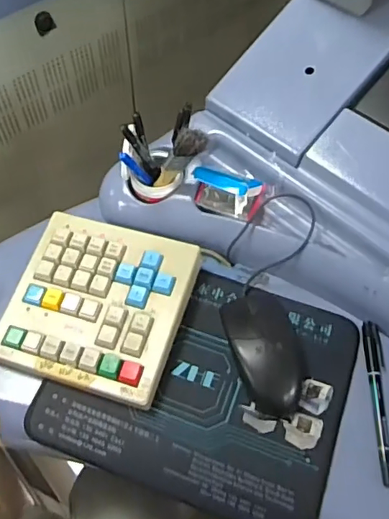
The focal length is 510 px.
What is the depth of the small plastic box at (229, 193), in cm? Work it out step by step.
Edge pixels: (191, 174), (266, 192)
Real size ≈ 7.5 cm
Size in pixels = √((266 - 191)² + (192 - 174)²) = 77 px
Distance = focal length · real size / size in pixels = 510 · 7.5 / 77 = 49.7 cm
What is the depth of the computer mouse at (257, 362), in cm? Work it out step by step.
Edge pixels: (246, 294), (291, 415)
Real size ≈ 11.5 cm
Size in pixels = √((291 - 246)² + (415 - 294)²) = 129 px
Distance = focal length · real size / size in pixels = 510 · 11.5 / 129 = 45.5 cm
